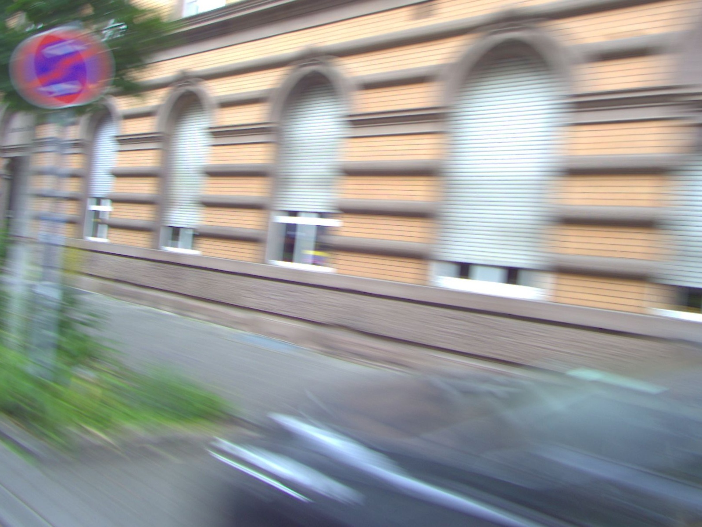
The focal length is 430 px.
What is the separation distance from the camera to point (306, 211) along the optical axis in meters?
7.73

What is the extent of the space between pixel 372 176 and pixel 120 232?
652 centimetres

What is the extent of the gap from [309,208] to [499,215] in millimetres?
3229

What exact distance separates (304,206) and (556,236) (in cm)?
413

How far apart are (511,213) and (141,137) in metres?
8.03

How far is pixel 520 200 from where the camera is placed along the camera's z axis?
5966 mm

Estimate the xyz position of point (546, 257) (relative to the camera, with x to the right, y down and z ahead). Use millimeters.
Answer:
(2384, -66, 5378)

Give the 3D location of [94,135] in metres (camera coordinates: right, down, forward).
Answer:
(-6.72, -3.23, 11.18)

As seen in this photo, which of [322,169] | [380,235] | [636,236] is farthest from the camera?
[322,169]

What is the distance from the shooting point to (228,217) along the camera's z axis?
26.9 feet

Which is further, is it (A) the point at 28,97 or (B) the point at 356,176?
(B) the point at 356,176

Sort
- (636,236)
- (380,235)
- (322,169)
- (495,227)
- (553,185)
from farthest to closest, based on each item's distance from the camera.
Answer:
(322,169) > (380,235) > (495,227) > (553,185) > (636,236)

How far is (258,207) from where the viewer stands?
25.5ft

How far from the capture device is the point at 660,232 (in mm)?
4918

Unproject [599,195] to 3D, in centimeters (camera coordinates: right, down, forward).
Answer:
(292, -76, 521)

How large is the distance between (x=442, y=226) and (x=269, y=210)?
324 centimetres

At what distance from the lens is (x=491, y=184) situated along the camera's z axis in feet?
20.3

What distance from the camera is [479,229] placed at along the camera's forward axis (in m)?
6.22

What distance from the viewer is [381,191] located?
6.62 meters

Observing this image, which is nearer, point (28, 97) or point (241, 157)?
point (28, 97)

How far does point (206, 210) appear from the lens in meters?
8.50

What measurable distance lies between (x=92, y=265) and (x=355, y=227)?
23.7 feet
